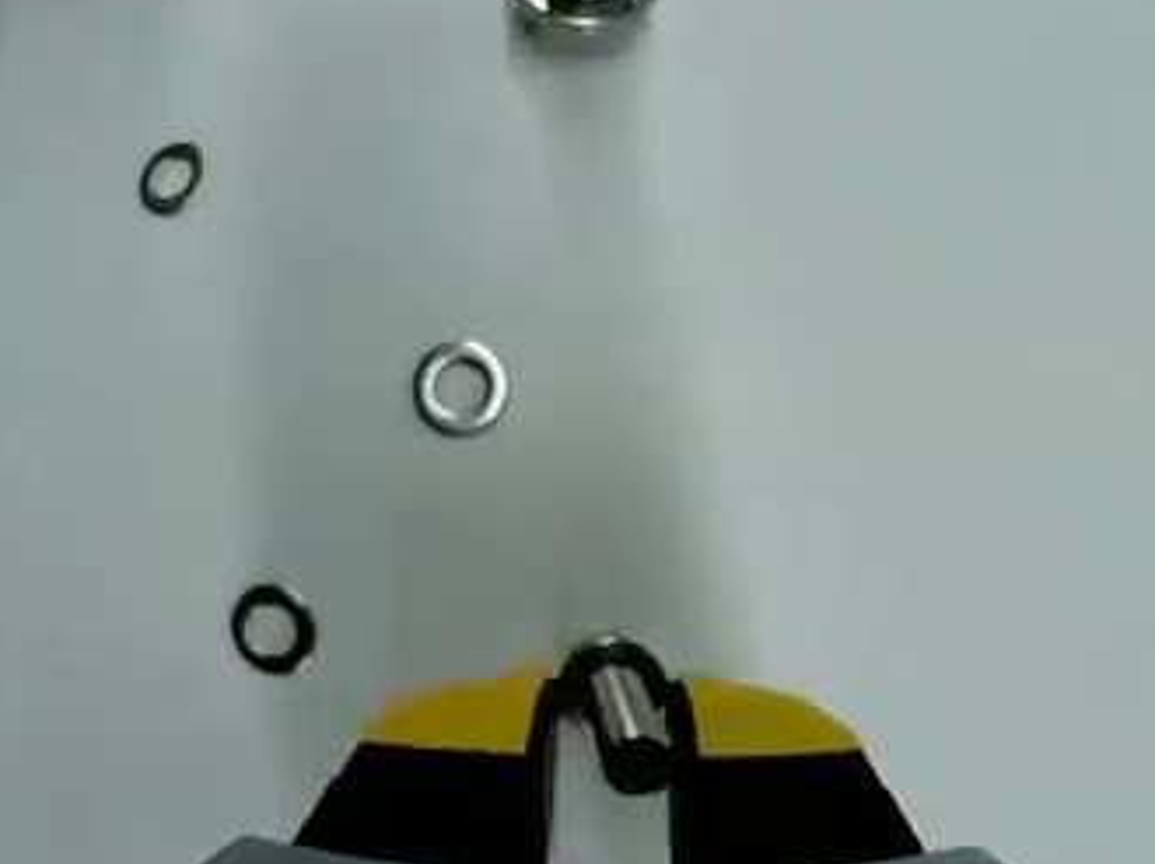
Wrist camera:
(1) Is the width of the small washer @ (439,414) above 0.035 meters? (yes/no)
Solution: no
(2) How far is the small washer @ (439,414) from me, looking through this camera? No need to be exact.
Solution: 0.15 meters
